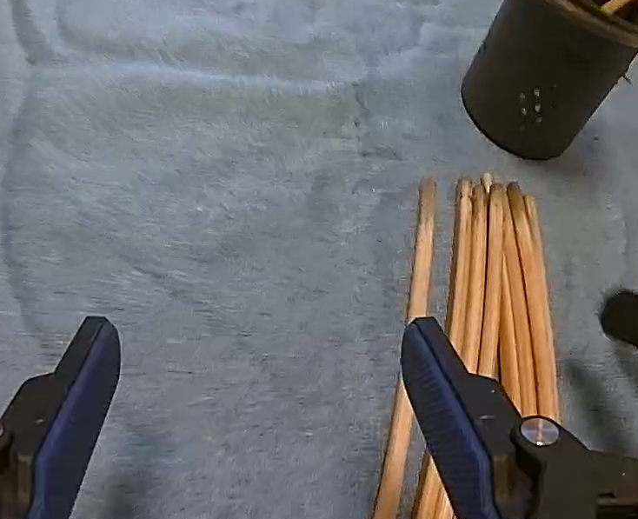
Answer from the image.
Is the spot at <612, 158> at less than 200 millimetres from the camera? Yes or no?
No.
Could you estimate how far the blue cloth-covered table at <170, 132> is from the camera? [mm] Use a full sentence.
The blue cloth-covered table at <170, 132> appears at a camera distance of 228 millimetres.
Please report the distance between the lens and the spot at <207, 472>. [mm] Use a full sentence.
Seen from the camera, the spot at <207, 472> lies at a depth of 161 millimetres.
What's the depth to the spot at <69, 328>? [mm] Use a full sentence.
The distance from the camera to the spot at <69, 328> is 173 millimetres.
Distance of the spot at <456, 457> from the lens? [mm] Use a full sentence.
The photo places the spot at <456, 457> at a depth of 89 millimetres.
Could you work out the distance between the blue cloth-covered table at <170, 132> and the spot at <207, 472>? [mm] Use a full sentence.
A string stretched from the blue cloth-covered table at <170, 132> to the spot at <207, 472> would measure 146 millimetres.
